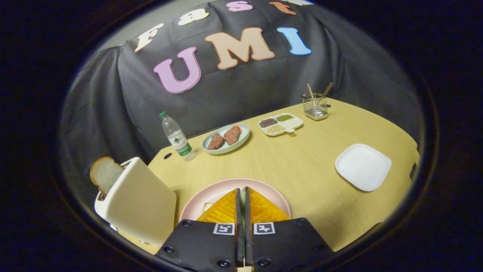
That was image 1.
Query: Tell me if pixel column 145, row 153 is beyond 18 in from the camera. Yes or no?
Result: yes
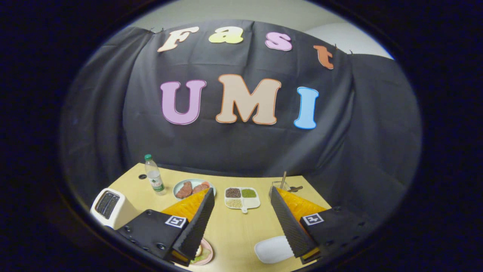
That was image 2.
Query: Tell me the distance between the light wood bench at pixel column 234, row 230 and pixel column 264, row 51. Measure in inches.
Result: around 43.2 in
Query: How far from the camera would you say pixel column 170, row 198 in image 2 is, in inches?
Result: around 17.4 in
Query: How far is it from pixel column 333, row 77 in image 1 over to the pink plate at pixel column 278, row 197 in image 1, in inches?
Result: around 38.7 in
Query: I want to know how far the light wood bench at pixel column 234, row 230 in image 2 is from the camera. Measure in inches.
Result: around 13.1 in
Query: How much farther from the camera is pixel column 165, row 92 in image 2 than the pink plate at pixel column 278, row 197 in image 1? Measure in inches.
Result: 17.4 in
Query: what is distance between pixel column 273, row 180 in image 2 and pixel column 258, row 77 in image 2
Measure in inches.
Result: around 28.7 in
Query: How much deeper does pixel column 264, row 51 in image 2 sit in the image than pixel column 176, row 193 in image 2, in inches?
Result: around 5.0 in
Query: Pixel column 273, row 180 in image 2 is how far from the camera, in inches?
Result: around 28.3 in
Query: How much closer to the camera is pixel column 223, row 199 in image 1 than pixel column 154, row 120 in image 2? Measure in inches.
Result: 22.0 in
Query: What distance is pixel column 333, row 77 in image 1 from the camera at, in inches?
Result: around 24.3 in
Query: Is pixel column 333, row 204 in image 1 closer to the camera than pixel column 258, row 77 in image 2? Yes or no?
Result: yes
